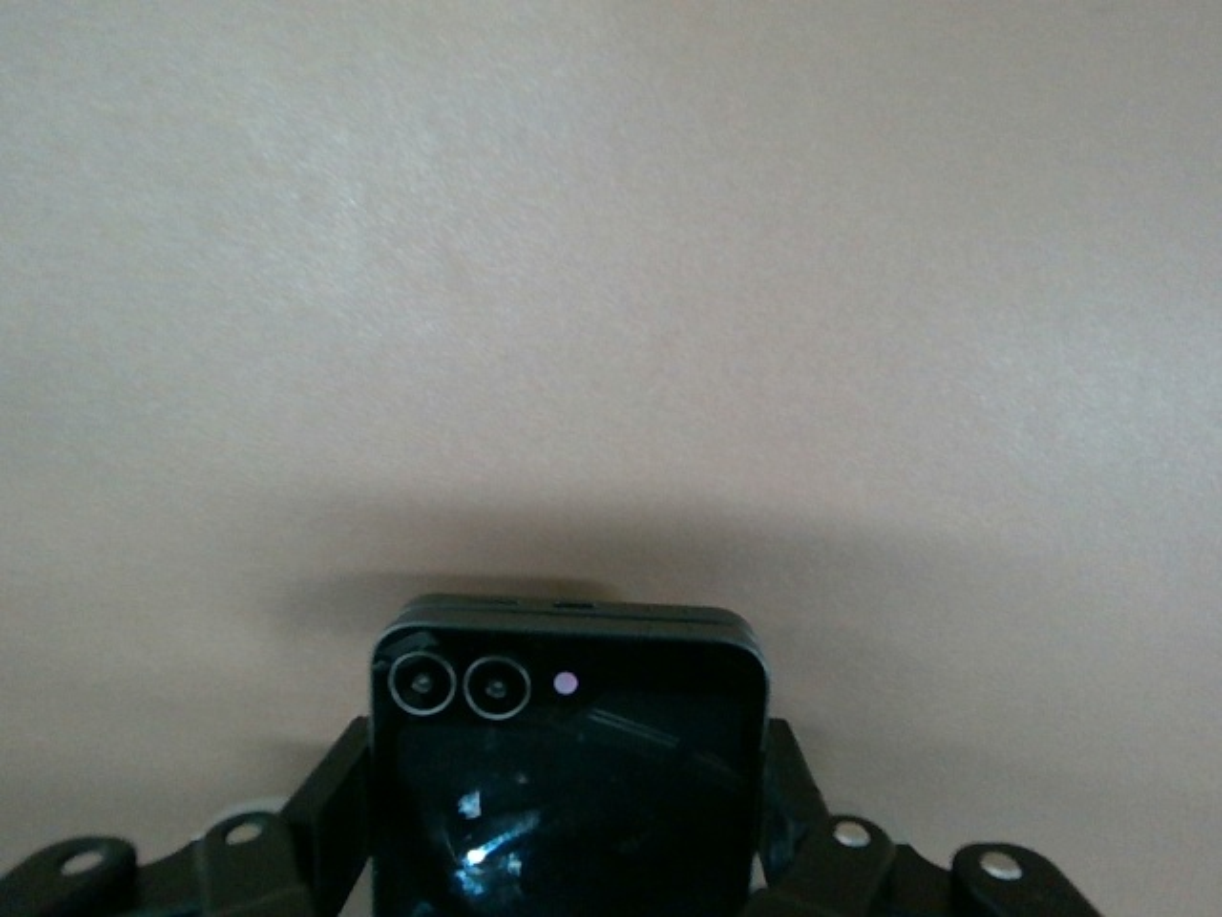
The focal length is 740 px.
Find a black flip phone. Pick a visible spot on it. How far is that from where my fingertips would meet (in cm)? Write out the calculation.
Where the fingertips would meet: at (570, 746), depth ≈ 16.4 cm
Black flip phone: at (566, 746), depth ≈ 12.8 cm
Forward = object depth - fingertip depth = 12.8 - 16.4 = -3.6 cm
Right of the fingertips ≈ 0.1 cm
Down from the fingertips ≈ -1.4 cm
Distance = √(forward² + right² + down²) = √((-3.6)² + 0.1² + (-1.4)²) = 3.9 cm
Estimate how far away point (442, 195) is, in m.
0.15
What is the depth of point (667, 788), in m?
0.13
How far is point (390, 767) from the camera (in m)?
0.13
